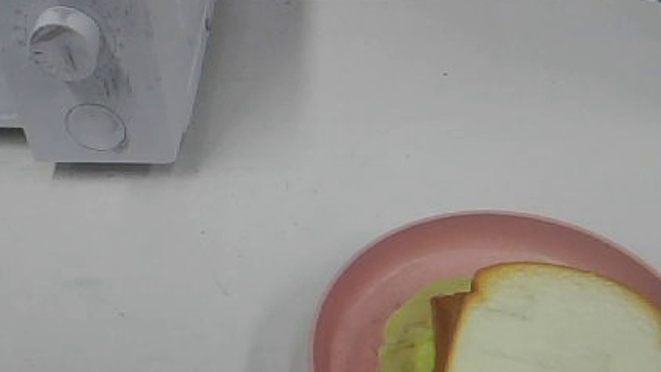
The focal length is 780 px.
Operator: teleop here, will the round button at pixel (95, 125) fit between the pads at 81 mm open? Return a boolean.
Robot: true
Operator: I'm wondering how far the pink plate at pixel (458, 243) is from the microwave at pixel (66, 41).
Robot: 246 mm
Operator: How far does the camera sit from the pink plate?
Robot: 466 mm
